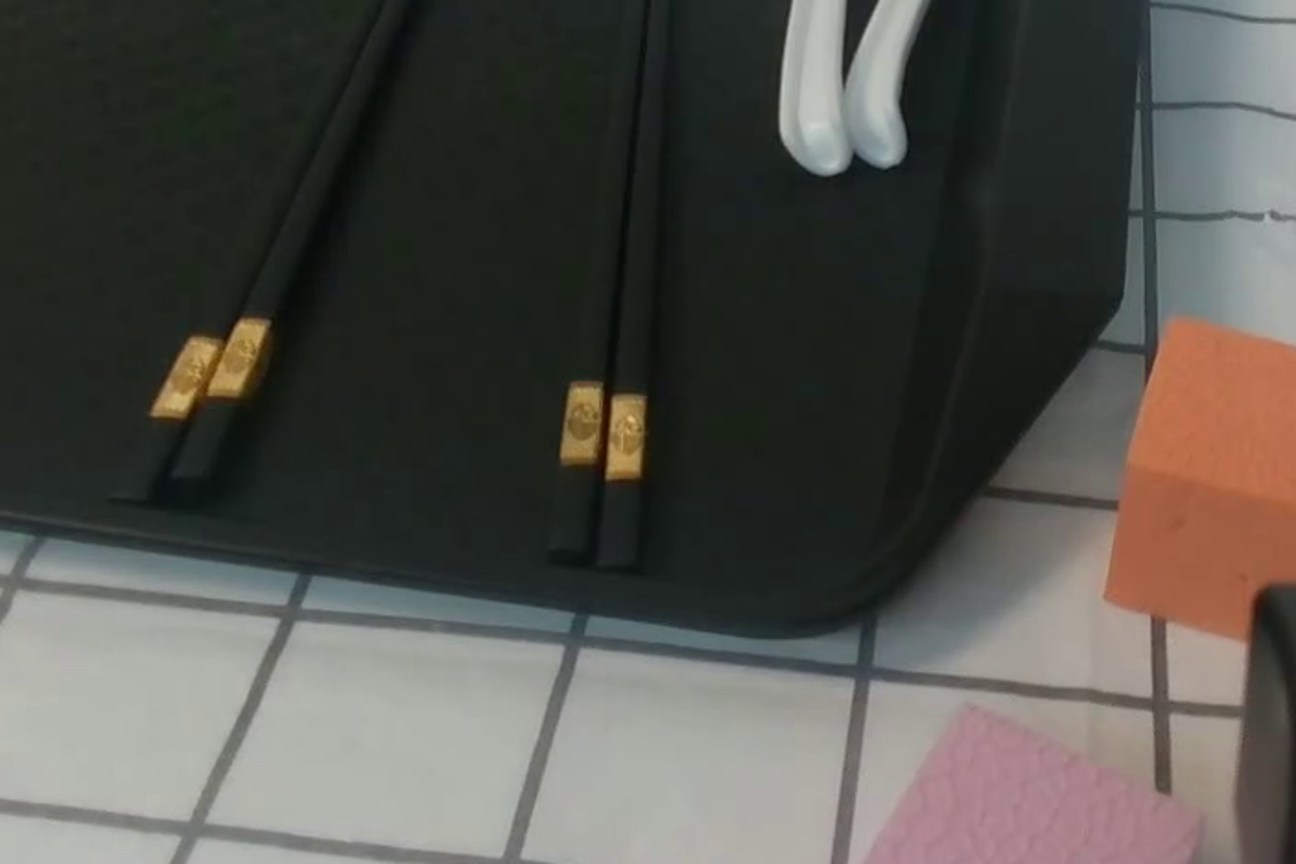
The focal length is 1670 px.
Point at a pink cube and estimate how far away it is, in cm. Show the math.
Location: (1016, 831)
Edge pixels: (883, 825), (1201, 825)
Size in the image = 1201 - 883 = 318 px
Real size: about 4.0 cm
Depth = focal length * real size / size in the image = 1670 * 4.0 / 318 = 21.0 cm
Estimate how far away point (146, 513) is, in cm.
28.3
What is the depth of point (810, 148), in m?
0.35
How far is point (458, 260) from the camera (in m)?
0.34
